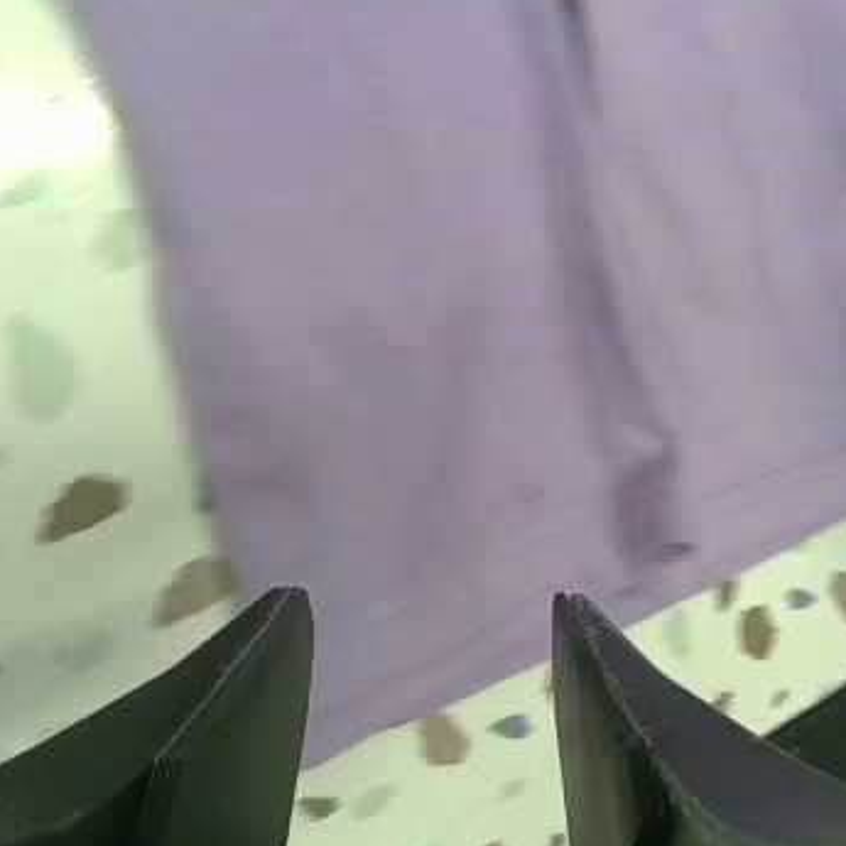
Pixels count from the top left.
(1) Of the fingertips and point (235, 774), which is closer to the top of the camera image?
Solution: The fingertips are closer to the top edge than point (235, 774).
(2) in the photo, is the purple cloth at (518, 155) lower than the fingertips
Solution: No.
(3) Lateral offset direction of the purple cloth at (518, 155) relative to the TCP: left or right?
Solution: From what I can see, right.
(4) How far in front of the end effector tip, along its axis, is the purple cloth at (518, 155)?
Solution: Estimated 13.5 centimetres.
